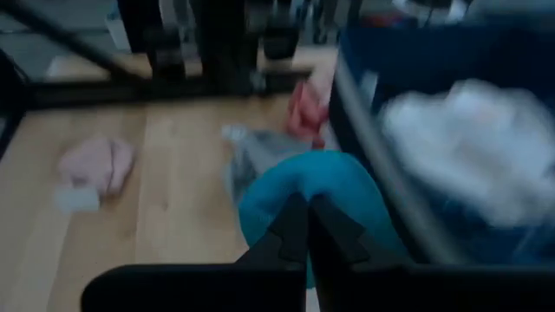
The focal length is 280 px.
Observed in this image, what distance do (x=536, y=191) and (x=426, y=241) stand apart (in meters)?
0.128

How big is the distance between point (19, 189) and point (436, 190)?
1.718ft

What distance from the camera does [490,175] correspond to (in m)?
0.223

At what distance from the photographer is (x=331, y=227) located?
76 millimetres

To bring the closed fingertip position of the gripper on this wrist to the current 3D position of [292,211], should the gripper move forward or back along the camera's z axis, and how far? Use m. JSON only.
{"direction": "back", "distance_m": 0.021}

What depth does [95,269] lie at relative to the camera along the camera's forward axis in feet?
1.100

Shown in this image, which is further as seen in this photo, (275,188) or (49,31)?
(49,31)

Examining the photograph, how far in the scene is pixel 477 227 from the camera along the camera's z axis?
0.206m

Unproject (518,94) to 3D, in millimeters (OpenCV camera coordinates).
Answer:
(288, -77, 338)

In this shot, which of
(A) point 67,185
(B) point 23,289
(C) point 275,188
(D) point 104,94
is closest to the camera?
(C) point 275,188

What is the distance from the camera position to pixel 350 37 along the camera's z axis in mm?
255

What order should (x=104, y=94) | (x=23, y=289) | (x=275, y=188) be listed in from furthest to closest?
1. (x=104, y=94)
2. (x=23, y=289)
3. (x=275, y=188)

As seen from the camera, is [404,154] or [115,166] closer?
[404,154]

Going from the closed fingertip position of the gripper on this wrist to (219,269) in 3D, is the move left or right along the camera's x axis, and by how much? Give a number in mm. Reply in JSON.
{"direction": "left", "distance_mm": 18}

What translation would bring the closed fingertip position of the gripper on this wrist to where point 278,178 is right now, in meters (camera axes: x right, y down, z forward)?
(-0.011, -0.010, 0.009)

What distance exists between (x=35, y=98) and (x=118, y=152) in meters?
0.219

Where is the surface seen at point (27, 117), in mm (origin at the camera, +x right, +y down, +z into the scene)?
(-444, -71, 489)

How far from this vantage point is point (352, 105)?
0.795 ft

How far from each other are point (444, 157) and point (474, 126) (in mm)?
43

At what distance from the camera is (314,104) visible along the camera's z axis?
0.511m

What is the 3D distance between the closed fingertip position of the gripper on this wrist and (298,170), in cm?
1.6

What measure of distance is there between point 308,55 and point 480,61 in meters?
0.443

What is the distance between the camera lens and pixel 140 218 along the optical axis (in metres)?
0.385

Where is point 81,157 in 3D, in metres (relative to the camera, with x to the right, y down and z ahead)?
(-0.290, -0.001, 0.407)

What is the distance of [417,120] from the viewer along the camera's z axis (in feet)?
0.801

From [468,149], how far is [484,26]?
0.178 meters
